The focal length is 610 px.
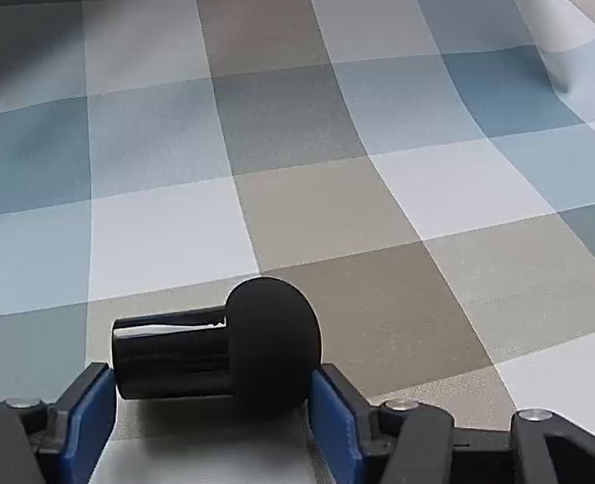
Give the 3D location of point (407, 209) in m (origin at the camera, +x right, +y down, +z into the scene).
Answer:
(0.044, -0.013, 0.244)

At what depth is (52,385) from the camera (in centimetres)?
17.7

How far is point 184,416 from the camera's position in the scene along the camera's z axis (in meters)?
0.17

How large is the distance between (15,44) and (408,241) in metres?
0.22

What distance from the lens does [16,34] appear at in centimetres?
28.5

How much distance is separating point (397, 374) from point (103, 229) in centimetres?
13.2

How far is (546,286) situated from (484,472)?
13.0 cm

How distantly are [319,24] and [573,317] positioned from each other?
0.667 ft

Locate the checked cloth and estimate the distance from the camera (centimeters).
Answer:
(283, 114), 29.0 centimeters

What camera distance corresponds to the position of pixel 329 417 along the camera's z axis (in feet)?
0.38

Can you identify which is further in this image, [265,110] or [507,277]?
[265,110]

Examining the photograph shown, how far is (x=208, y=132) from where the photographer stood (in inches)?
11.09

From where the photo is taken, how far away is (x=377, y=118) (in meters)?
0.29

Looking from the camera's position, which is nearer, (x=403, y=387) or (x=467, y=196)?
(x=403, y=387)

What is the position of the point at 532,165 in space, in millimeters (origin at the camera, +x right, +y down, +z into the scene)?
(108, -34, 267)

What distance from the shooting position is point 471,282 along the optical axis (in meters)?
0.21

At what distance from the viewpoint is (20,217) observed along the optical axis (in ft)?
0.81

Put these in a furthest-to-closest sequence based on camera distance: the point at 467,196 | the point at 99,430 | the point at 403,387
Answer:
the point at 467,196
the point at 403,387
the point at 99,430
